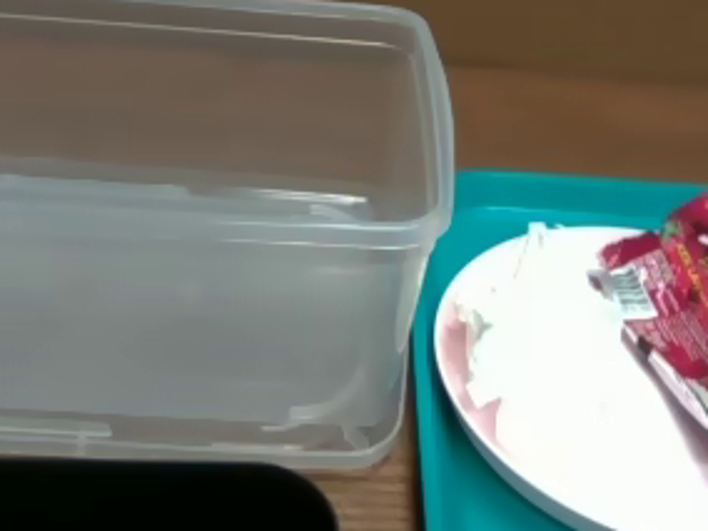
Operator: What's the depth of the wrapper seen at x=701, y=320 in this frame?
Robot: 13.3 inches
Operator: Can you tell how far the plate seen at x=574, y=422 is from the camera?
Robot: 12.2 inches
Operator: Is the surface at x=312, y=265 nearer to the camera than the surface at x=282, y=98, or the other way round?
Robot: the surface at x=312, y=265
Operator: Give the range difference of the surface at x=208, y=31 relative to the surface at x=190, y=395.
Robot: 3.8 inches
Operator: Give me the direct distance from the wrapper seen at x=701, y=320 to the surface at x=265, y=165.
Robot: 8.8 inches
